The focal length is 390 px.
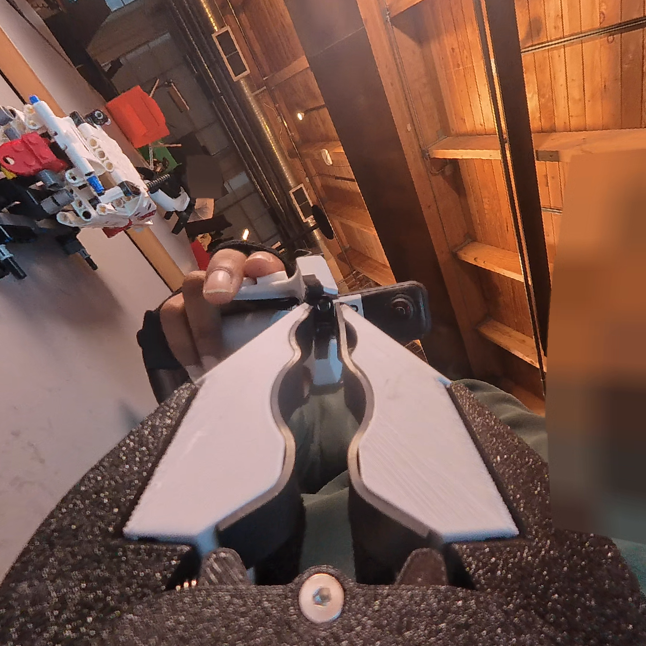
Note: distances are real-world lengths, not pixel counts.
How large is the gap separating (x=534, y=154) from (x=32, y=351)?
3.45 m

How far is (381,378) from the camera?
0.320 feet

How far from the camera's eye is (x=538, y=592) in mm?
53

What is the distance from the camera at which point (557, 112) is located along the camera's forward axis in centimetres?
300.0

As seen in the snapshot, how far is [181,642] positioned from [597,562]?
61 millimetres

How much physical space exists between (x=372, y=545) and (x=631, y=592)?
4.1 cm

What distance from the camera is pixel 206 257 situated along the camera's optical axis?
55.50 inches

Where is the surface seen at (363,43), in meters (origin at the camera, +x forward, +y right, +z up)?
(3.728, 0.374, 2.477)

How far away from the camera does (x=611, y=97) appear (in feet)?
8.54

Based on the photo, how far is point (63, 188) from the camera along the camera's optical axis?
0.807 ft

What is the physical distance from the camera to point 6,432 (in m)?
0.16

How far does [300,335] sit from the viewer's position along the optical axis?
121mm

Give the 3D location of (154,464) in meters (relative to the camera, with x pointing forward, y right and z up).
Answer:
(0.074, -0.032, -0.028)

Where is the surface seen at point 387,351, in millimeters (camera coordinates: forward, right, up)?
(108, 18, -9)

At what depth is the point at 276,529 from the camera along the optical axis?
0.225ft
